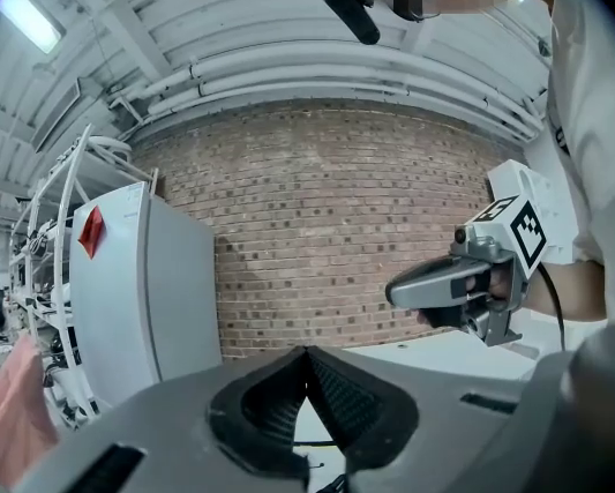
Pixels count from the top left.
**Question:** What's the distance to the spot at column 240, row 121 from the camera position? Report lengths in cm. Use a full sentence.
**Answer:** The z-distance from the camera to the spot at column 240, row 121 is 112.9 cm.

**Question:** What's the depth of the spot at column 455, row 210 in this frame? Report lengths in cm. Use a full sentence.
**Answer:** The distance from the camera to the spot at column 455, row 210 is 105.8 cm.

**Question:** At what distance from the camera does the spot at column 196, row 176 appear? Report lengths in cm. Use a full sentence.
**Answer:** The z-distance from the camera to the spot at column 196, row 176 is 106.5 cm.

